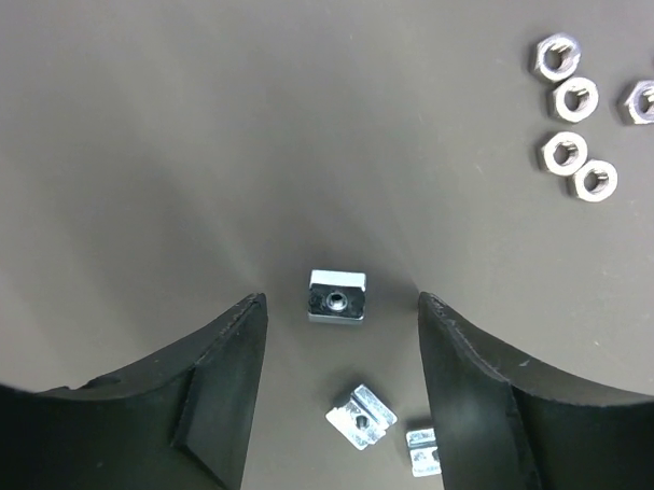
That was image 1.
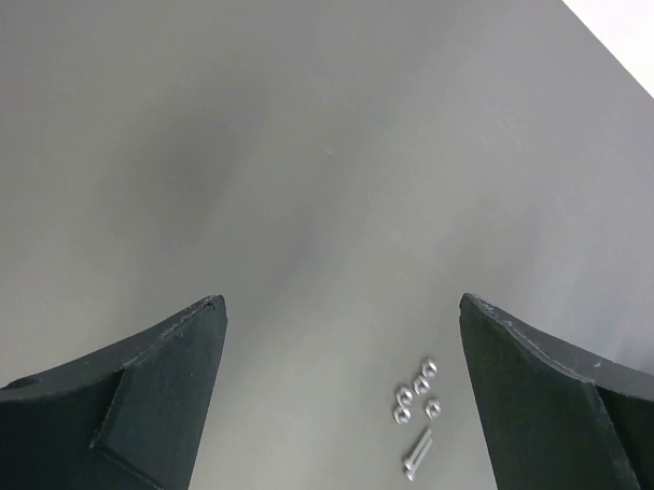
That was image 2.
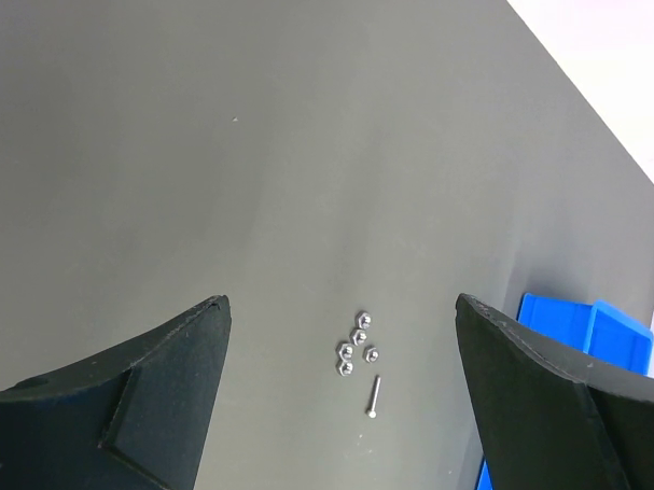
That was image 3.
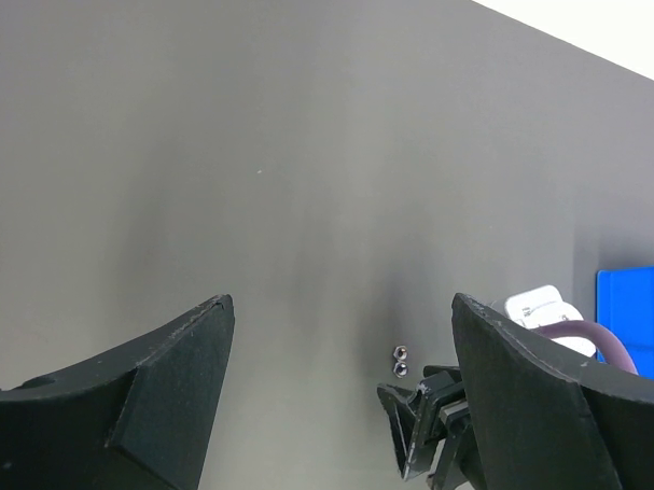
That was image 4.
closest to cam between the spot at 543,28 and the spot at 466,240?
the spot at 466,240

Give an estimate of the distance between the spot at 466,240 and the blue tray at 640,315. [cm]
19.5 cm

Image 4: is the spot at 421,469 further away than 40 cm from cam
no

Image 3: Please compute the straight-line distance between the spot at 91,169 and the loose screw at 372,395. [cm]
28.5 cm

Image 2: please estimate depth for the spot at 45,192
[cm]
25.6 cm

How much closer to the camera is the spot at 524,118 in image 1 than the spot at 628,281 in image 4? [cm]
29.9 cm

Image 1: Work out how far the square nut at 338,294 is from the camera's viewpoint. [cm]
14.6 cm

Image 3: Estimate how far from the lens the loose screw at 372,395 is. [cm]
37.6 cm

